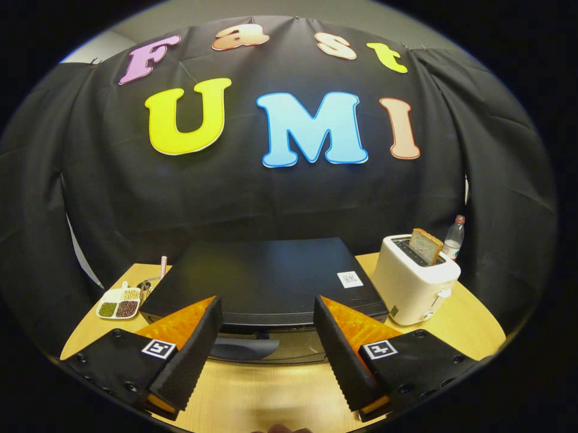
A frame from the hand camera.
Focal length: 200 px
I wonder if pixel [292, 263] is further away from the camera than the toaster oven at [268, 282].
Yes.
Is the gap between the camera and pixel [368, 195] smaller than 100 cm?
Yes.
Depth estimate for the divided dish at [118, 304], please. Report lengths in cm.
Around 34 cm.
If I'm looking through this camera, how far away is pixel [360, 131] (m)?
It's roughly 0.63 m from the lens.
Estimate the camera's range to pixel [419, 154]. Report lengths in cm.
68 cm.
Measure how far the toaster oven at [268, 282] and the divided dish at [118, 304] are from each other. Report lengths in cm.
About 48 cm apart.
